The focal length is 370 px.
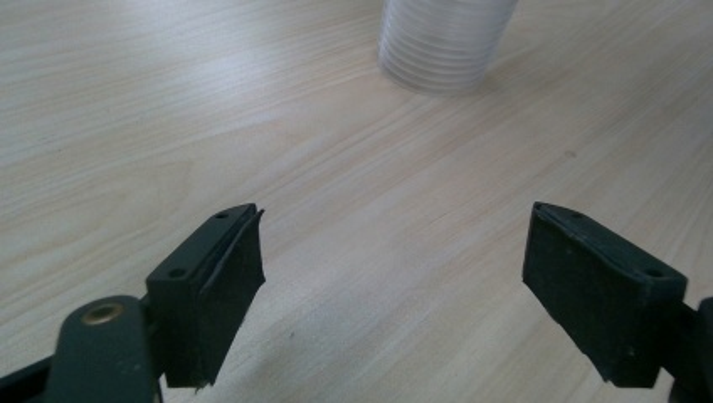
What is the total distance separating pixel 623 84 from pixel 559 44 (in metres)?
0.053

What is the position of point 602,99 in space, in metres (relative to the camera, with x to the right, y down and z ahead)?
(0.161, -0.066, 0.235)

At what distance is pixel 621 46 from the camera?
11.02 inches

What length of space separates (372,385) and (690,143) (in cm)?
24.0

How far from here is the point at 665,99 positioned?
0.799ft

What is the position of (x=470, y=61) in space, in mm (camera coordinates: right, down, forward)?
(64, -77, 201)

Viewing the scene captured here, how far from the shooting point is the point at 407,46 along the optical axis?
0.200m

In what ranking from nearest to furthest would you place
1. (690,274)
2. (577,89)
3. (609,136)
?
(690,274)
(609,136)
(577,89)

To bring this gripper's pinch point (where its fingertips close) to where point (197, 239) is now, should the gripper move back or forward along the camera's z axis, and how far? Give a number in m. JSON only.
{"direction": "back", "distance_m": 0.036}

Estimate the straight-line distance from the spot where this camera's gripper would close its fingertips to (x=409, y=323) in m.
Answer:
0.046

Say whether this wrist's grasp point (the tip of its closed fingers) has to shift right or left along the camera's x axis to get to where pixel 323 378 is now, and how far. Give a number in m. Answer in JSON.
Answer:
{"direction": "left", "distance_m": 0.021}

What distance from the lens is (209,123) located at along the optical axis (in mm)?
182

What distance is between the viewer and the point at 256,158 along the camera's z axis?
17.2 centimetres

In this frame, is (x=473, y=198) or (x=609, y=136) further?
(x=609, y=136)

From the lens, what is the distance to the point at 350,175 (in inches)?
6.80

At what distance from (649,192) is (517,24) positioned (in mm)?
163

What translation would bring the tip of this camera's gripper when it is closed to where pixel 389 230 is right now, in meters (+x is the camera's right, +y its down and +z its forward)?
(0.004, 0.006, 0.045)

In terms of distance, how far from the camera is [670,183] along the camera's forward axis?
0.643 feet

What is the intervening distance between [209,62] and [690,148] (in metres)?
0.289

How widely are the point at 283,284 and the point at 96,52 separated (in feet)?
0.583

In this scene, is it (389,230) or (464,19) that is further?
(464,19)

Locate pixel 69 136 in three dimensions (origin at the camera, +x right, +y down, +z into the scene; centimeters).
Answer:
(-13.2, -3.0, 16.7)

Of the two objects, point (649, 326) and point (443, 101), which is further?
point (443, 101)

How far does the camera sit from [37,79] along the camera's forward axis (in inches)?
7.32

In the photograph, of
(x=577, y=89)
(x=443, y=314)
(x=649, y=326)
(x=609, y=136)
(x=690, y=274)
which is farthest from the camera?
(x=577, y=89)

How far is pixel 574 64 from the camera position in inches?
10.09
